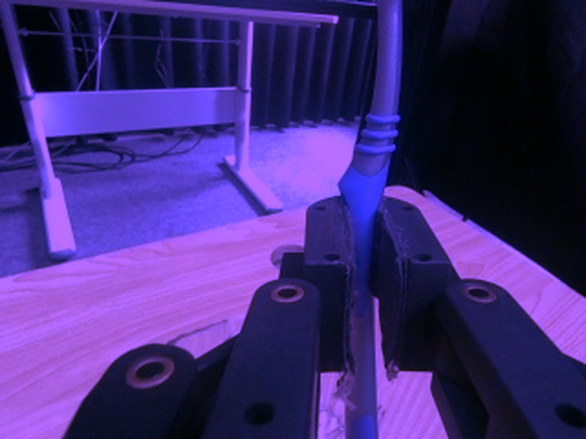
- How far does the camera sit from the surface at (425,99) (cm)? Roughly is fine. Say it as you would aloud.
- One hundred thirty-seven centimetres
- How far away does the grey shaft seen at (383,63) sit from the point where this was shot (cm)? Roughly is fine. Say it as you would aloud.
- Nine centimetres
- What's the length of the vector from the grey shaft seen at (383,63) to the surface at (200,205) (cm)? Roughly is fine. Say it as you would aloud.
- One hundred fifty-two centimetres
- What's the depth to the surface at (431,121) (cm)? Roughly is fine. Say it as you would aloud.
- One hundred forty-five centimetres
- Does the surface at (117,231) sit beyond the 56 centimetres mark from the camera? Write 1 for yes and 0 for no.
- 1
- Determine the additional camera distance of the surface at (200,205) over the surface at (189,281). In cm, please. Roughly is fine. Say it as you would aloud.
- One hundred nineteen centimetres
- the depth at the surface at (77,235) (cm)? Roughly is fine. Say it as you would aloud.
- One hundred thirty-four centimetres
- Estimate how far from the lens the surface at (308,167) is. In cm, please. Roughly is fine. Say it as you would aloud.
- One hundred ninety-seven centimetres
